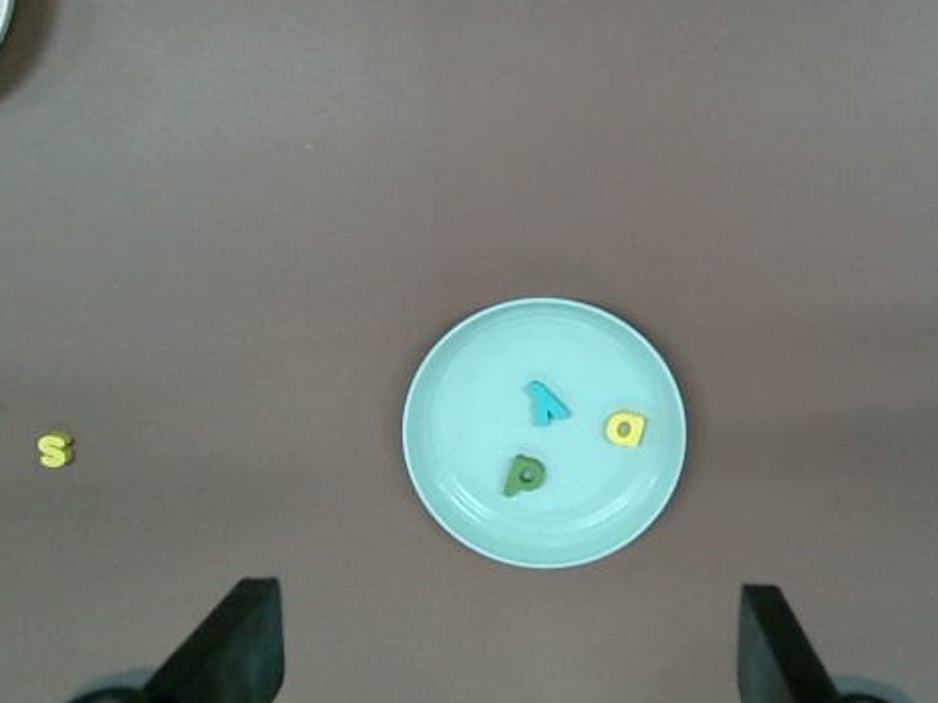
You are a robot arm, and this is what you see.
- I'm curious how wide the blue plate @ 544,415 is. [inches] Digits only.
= 7.8
